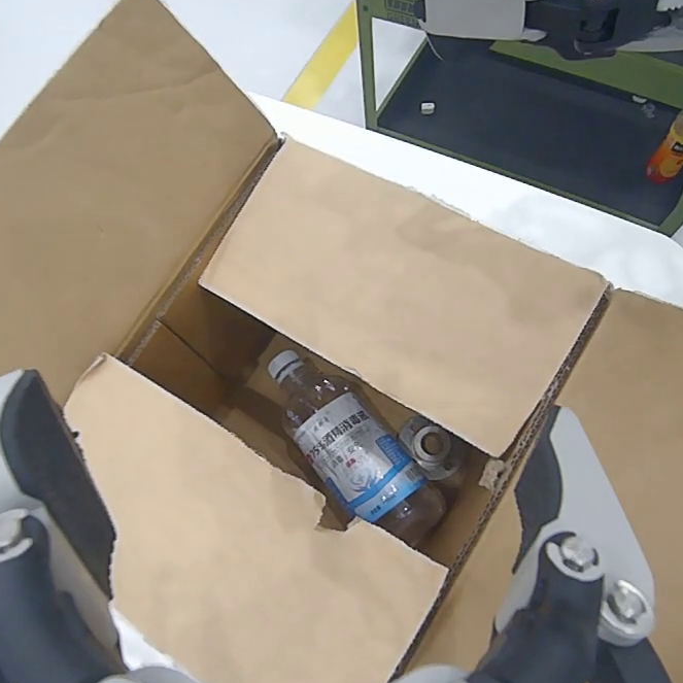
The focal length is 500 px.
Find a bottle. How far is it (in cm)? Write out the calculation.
Location: (369, 474)
Endpoints: (277, 354), (420, 539)
Size in the image = √((420 - 277)² + (539 - 354)²) = 234 px
True size ≈ 18.3 cm
Distance from the camera = focal length × true size / size in the image = 500 × 18.3 / 234 = 39.1 cm
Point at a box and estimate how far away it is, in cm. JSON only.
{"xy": [140, 240], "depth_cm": 31.1}
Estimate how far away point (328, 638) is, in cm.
24.0
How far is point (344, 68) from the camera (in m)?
1.351
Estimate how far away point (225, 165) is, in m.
0.330
